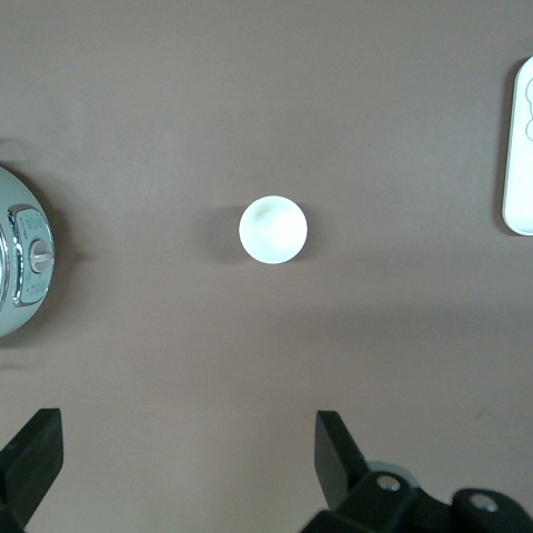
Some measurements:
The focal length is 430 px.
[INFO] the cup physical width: 79 mm
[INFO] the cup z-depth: 523 mm
